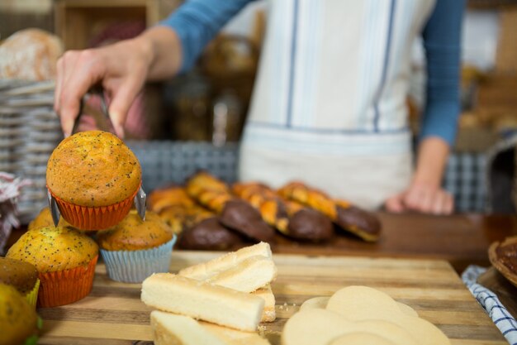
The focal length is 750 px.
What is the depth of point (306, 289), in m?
0.639
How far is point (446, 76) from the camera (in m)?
1.089
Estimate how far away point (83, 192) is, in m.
0.561
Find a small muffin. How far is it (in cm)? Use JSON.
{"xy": [93, 179], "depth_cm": 56.5}
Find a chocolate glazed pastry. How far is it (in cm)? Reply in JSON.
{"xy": [335, 210], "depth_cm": 83.4}
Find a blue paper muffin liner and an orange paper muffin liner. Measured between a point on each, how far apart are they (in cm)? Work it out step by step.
Blue paper muffin liner: pixel (138, 262), depth ≈ 63.8 cm
Orange paper muffin liner: pixel (94, 213), depth ≈ 57.5 cm
Difference across the image ≈ 5.0 cm
Depth difference = 63.8 − 57.5 = 6.3 cm
Distance = √(difference across the image² + depth difference²) = √(5.0² + 6.3²) = 8.0 cm
